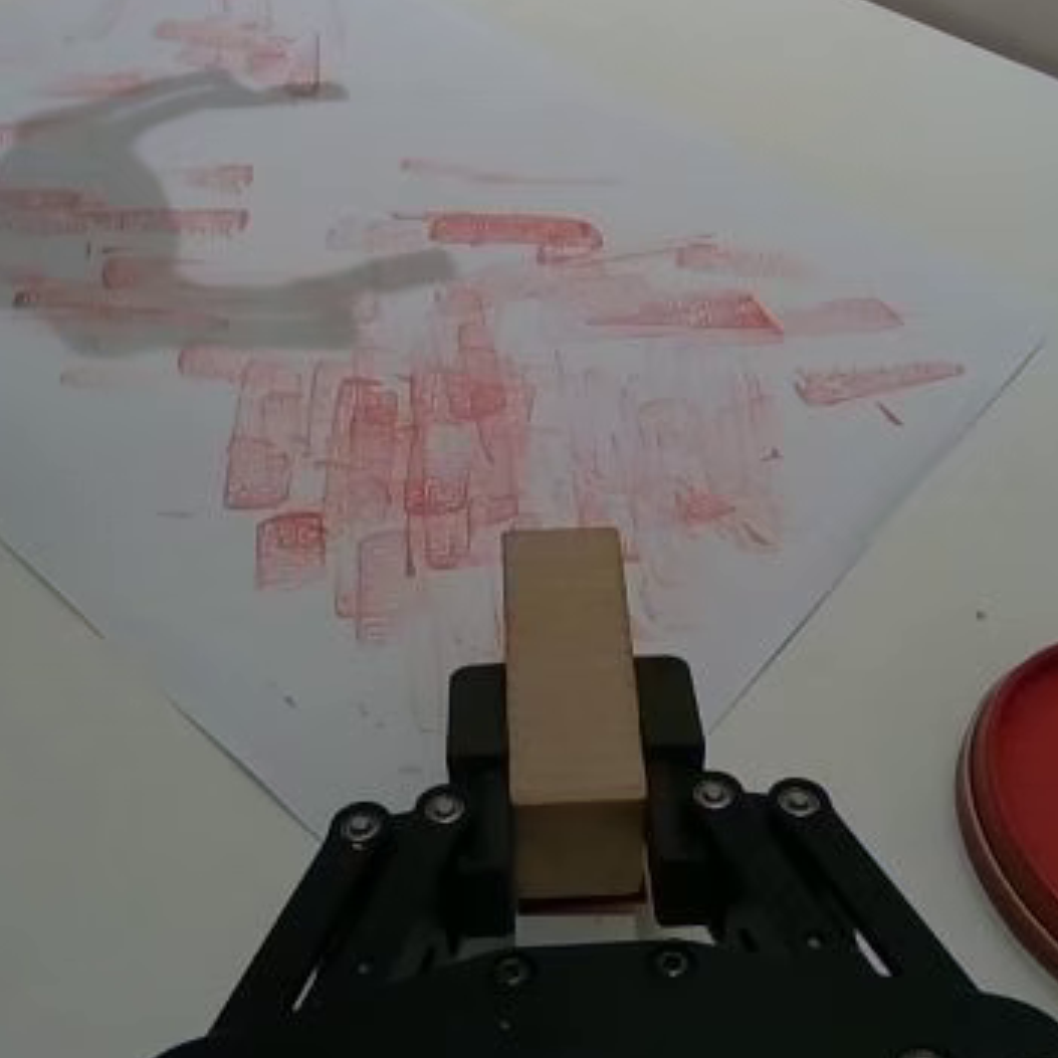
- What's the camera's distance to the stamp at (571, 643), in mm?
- 161 mm.
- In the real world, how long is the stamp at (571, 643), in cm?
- 5.1 cm.
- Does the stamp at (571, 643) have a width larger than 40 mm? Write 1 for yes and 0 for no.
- 0
